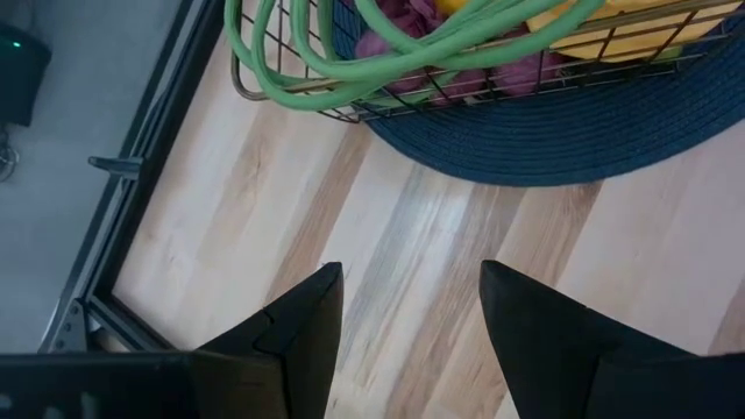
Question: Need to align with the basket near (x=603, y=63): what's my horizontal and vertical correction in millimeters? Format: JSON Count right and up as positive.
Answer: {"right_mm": 137, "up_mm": 64}

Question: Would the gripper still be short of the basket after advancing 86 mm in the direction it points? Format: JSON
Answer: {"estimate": true}

